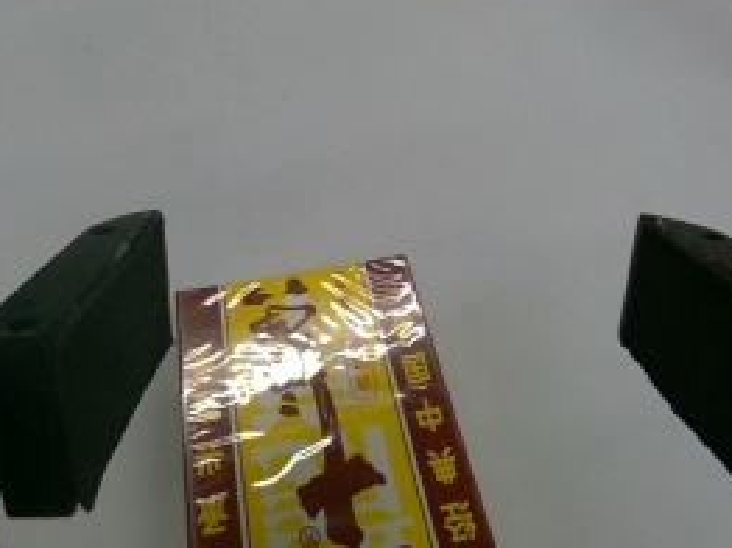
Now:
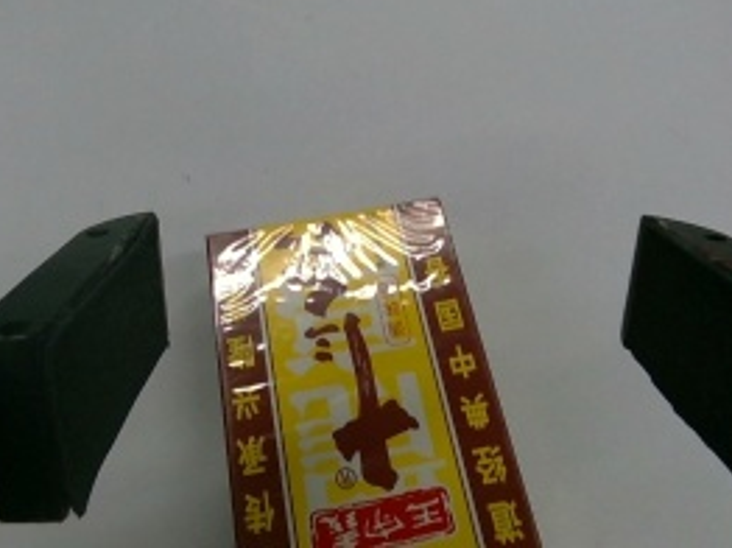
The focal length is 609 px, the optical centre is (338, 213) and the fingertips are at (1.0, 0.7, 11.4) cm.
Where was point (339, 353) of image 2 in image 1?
[305, 407]
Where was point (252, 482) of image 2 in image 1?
[212, 542]
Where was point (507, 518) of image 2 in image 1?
out of view
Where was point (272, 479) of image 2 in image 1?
[232, 539]
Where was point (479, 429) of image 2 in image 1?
[447, 484]
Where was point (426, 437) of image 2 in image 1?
[392, 493]
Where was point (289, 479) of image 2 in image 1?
[250, 538]
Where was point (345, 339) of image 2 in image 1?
[311, 393]
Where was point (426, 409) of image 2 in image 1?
[392, 464]
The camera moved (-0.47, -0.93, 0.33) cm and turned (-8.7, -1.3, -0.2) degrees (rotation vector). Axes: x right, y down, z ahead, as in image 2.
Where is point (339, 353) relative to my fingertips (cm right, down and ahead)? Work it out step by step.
In image 1: (305, 407)
Lens distortion: small
Without the rotation = (305, 407) rotated by (8.7, 1.3, 0.2) degrees = (319, 309)
Shift in y = 309 − 353 = -44 px
Pixels from centre = 309 − 213 = 96 px
Depth = (focal length × move down − pixels from centre × move ahead) ÷ shift = (609 × (-0.93) − 96 × 0.33) ÷ (-44) = (-566.37 − 31.68) ÷ (-44) = -598.05 ÷ (-44) = 13.6 cm
Right of the camera = (x − centre x) × depth ÷ focal length = (339 − 338) × 13.6 ÷ 609 = 0.0 cm
Down from the camera = (y − centre y) × depth ÷ focal length = (353 − 213) × 13.6 ÷ 609 = 3.1 cm
From the fingertips = (right, down, depth) − fingertips = (0.0, 3.1, 13.6) − (1.0, 0.7, 11.4) = (-1.0, 2.4, 2.2) cm
Between the fingers? no
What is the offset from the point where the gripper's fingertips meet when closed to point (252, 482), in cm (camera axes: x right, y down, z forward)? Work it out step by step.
In image 1: (212, 542)
Lens distortion: small
Without the rotation = (212, 542) rotated by (8.7, 1.3, 0.2) degrees = (233, 429)
Shift in y = 429 − 482 = -53 px
Pixels from centre = 429 − 213 = 216 px
Depth = (focal length × move down − pixels from centre × move ahead) ÷ shift = (609 × (-0.93) − 216 × 0.33) ÷ (-53) = (-566.37 − 71.28) ÷ (-53) = -637.65 ÷ (-53) = 12.0 cm
Right of the camera = (x − centre x) × depth ÷ focal length = (252 − 338) × 12.0 ÷ 609 = -1.7 cm
Down from the camera = (y − centre y) × depth ÷ focal length = (482 − 213) × 12.0 ÷ 609 = 5.3 cm
From the fingertips = (right, down, depth) − fingertips = (-1.7, 5.3, 12.0) − (1.0, 0.7, 11.4) = (-2.7, 4.6, 0.6) cm
Between the fingers? no
